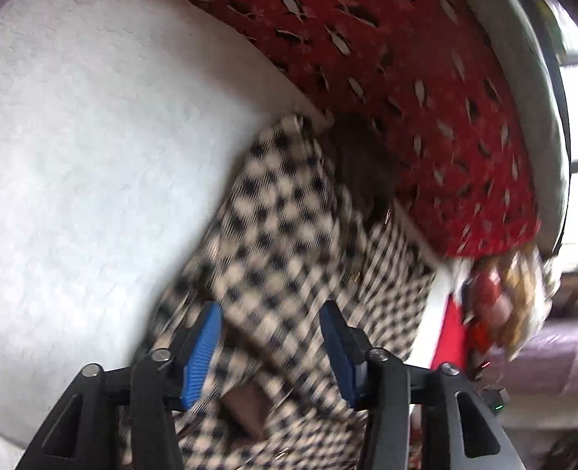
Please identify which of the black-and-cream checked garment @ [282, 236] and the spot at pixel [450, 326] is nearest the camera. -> The black-and-cream checked garment @ [282, 236] is the nearer one.
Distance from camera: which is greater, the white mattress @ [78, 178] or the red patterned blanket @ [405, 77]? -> The red patterned blanket is further.
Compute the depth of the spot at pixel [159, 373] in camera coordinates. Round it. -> About 6 centimeters.
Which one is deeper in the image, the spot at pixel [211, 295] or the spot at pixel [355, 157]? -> the spot at pixel [355, 157]
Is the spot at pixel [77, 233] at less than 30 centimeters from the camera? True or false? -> True.
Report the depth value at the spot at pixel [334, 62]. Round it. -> Looks like 29 centimeters.
